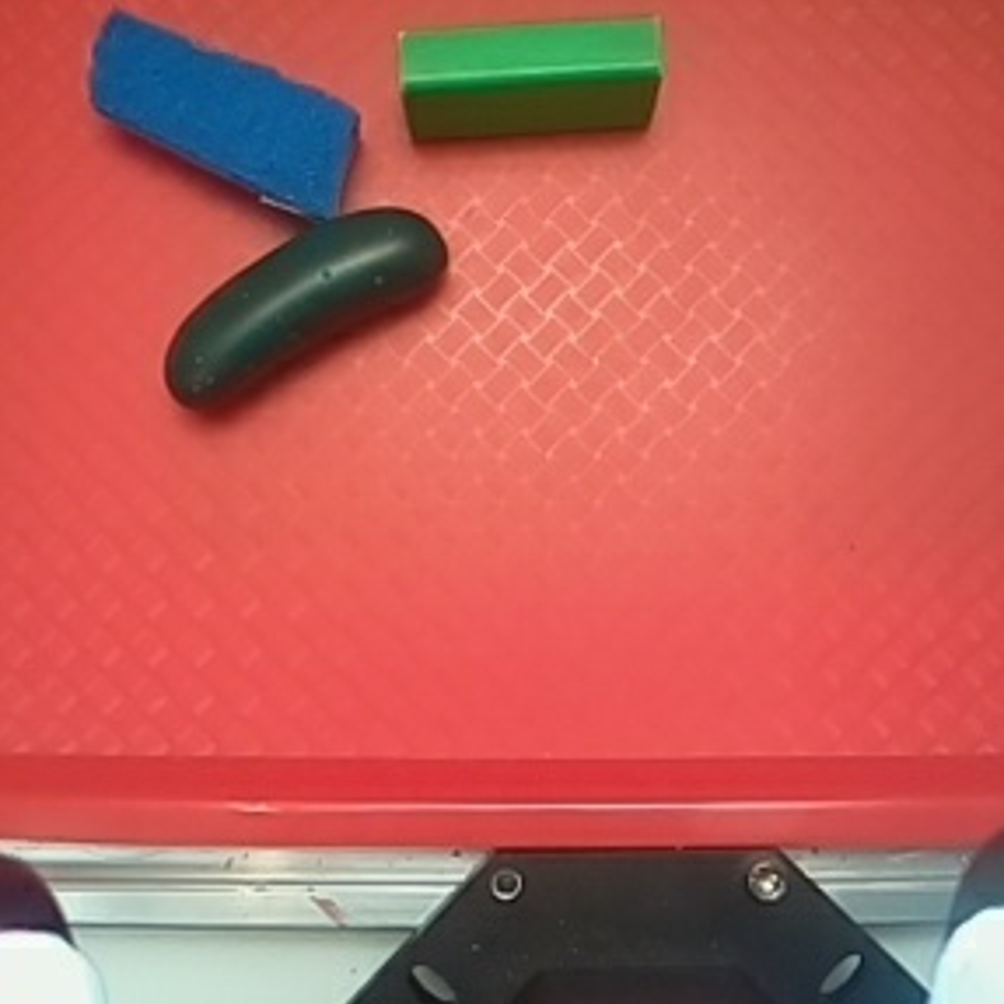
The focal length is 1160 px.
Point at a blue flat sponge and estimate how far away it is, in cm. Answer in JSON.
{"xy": [218, 106], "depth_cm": 26.7}
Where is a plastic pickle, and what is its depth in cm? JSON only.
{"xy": [302, 309], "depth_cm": 26.4}
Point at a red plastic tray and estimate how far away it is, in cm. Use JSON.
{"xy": [456, 676], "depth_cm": 27.9}
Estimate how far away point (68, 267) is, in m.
0.29
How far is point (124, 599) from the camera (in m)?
0.28
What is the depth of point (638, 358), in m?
0.28
